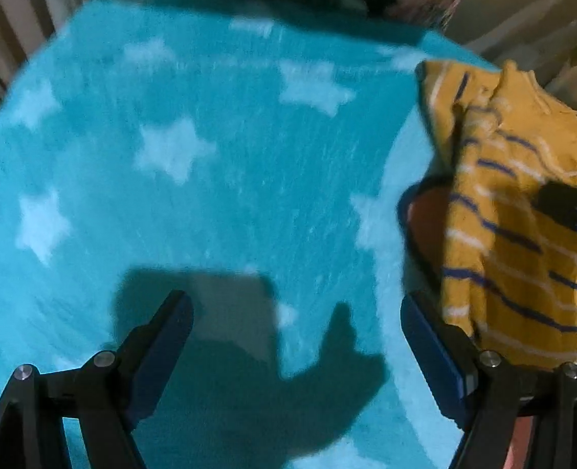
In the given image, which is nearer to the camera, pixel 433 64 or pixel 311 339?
pixel 311 339

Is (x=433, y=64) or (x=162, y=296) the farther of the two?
(x=433, y=64)

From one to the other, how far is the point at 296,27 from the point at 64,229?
9.85 inches

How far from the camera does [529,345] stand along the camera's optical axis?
14.4cm

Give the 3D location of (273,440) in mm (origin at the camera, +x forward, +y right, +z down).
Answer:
(152, -9, 118)

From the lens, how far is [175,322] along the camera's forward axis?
0.10 m

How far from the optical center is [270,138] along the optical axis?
0.669ft

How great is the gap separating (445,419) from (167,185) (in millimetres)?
237

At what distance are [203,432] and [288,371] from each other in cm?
6.2

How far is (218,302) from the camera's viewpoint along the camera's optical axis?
172 mm

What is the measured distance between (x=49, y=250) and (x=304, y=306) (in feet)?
0.56

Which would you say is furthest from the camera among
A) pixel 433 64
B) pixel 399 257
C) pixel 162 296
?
pixel 433 64

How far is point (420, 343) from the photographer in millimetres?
96

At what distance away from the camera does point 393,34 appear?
24.8 centimetres

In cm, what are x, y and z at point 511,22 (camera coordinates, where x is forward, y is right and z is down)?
(23.7, 26.6, -24.5)

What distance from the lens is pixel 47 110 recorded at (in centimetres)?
18.8

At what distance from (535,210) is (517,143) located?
52 mm

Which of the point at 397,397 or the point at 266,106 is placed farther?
the point at 266,106

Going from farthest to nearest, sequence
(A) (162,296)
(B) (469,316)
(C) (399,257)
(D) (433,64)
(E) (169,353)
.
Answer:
(D) (433,64), (C) (399,257), (A) (162,296), (B) (469,316), (E) (169,353)

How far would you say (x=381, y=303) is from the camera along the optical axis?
18.1 cm

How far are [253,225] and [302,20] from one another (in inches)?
7.96

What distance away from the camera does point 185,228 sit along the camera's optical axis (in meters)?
0.18

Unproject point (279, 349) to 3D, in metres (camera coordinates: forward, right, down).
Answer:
(0.168, -0.006, 0.064)
